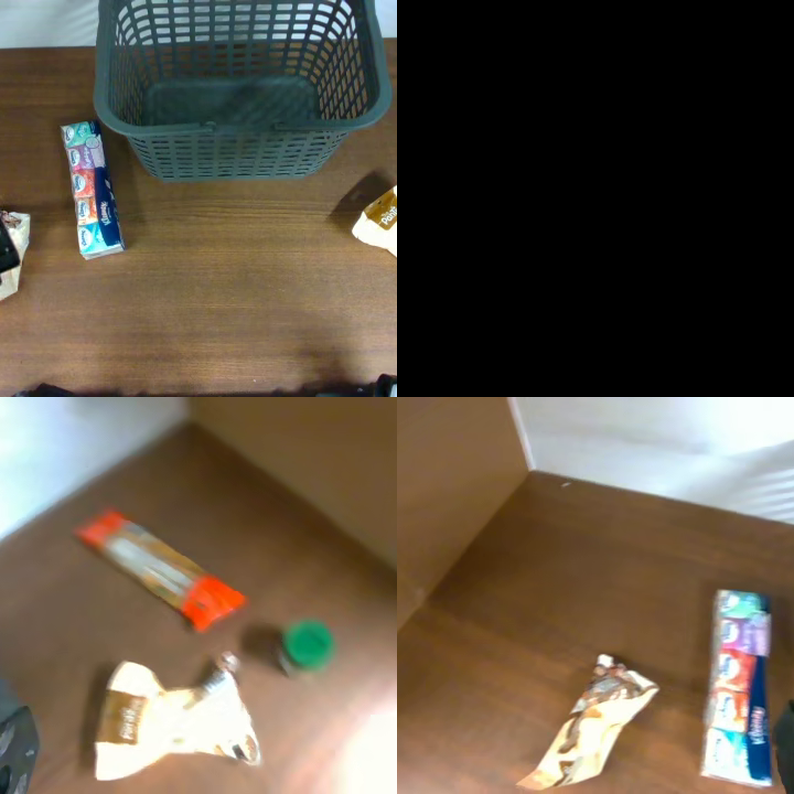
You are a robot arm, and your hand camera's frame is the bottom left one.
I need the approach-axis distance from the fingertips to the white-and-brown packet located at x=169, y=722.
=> Looking down the gripper's axis, the fingertips are behind the white-and-brown packet located at x=169, y=722 by 29.5 cm.
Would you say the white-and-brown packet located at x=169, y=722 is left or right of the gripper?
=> To bring the tool in line with the white-and-brown packet located at x=169, y=722, nudge it left.
